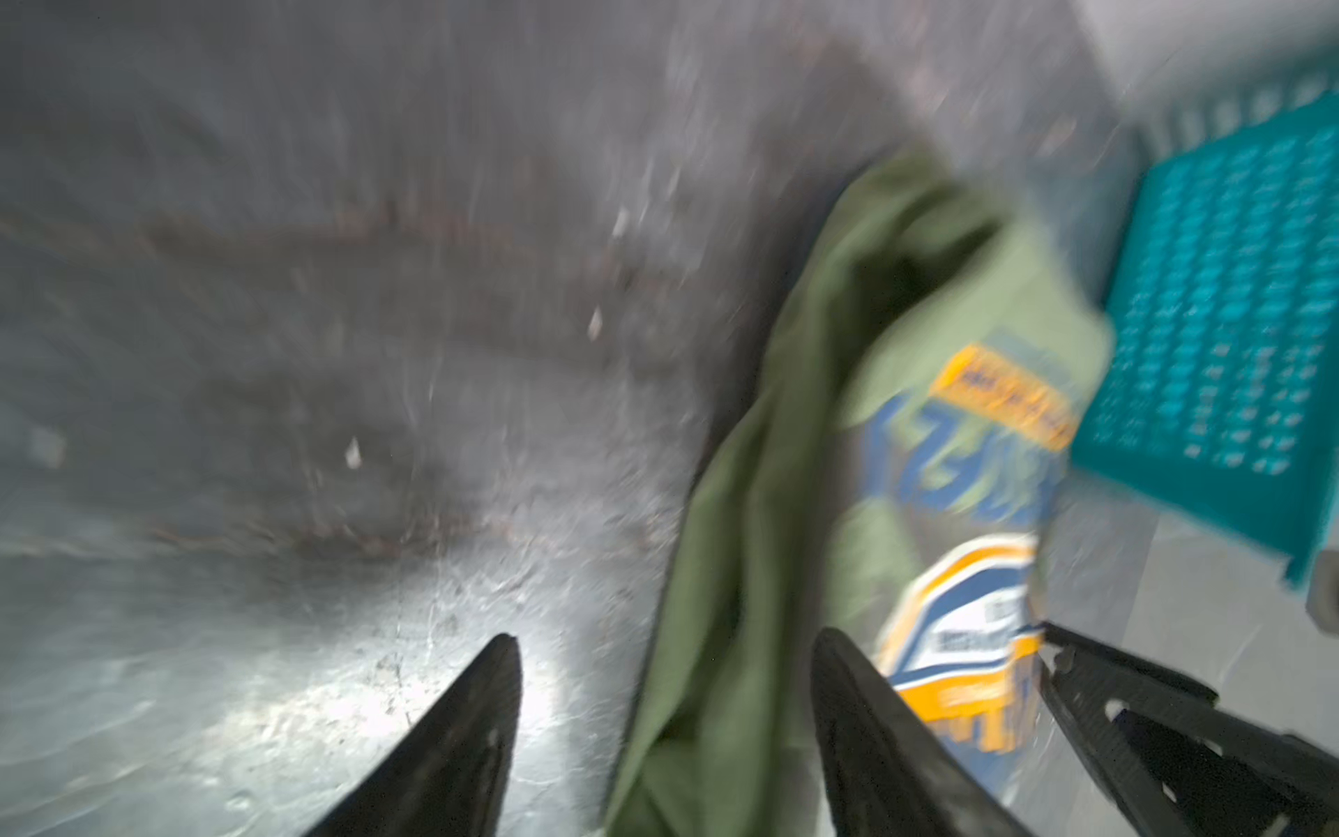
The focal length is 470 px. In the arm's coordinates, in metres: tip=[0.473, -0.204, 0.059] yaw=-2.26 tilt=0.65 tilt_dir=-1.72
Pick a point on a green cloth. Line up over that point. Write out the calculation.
Green cloth: at (741, 577)
Where the gripper would land: (576, 578)
Error right in the image ~ 0.054 m
Error up in the image ~ -0.010 m
Image right, in the arm's axes = (cos(yaw), sin(yaw)) = (cos(-2.26), sin(-2.26)) = (-0.636, -0.772)
Image up, in the arm's axes = (-sin(yaw), cos(yaw)) = (0.772, -0.636)
Move = error right * image right + error up * image up = 0.054 * (-0.636, -0.772) + (-0.010) * (0.772, -0.636) = (-0.042, -0.035) m
Goal = tip + move = (0.473, -0.204) + (-0.042, -0.035) = (0.431, -0.239) m
Length of the move = sqrt((-0.042)**2 + (-0.035)**2) = 0.055 m
Lined up before the move (within 0.02 m)? 0.055 >= 0.02, so no
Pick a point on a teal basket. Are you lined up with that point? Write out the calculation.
Teal basket: at (1211, 416)
Where the gripper would land: (576, 578)
Error right in the image ~ 0.325 m
Error up in the image ~ 0.022 m
Image right, in the arm's axes = (cos(yaw), sin(yaw)) = (cos(-2.26), sin(-2.26)) = (-0.636, -0.772)
Image up, in the arm's axes = (-sin(yaw), cos(yaw)) = (0.772, -0.636)
Move = error right * image right + error up * image up = 0.325 * (-0.636, -0.772) + 0.022 * (0.772, -0.636) = (-0.190, -0.265) m
Goal = tip + move = (0.473, -0.204) + (-0.190, -0.265) = (0.283, -0.469) m
Length of the move = sqrt((-0.190)**2 + (-0.265)**2) = 0.326 m
Lined up (within 0.02 m)? 0.326 >= 0.02, so no
